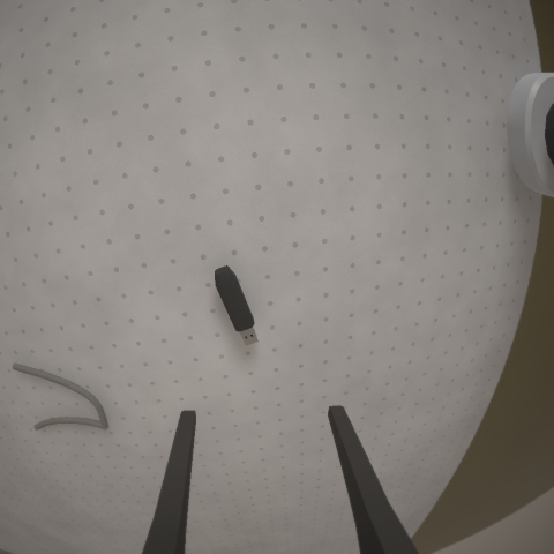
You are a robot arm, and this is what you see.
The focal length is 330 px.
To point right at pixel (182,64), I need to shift 3.6 cm to the left and 13.8 cm up.
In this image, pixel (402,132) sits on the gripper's right.
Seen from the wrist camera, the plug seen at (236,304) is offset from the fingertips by 1.0 cm to the left.
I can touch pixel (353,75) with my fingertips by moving 5.2 cm to the right, 13.6 cm up and 8.2 cm forward.
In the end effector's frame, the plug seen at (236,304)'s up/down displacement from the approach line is 1.3 cm up.
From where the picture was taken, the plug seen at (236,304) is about 17.7 cm away.
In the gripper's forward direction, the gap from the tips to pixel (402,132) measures 8.3 cm.
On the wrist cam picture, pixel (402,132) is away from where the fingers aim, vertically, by 10.8 cm up.
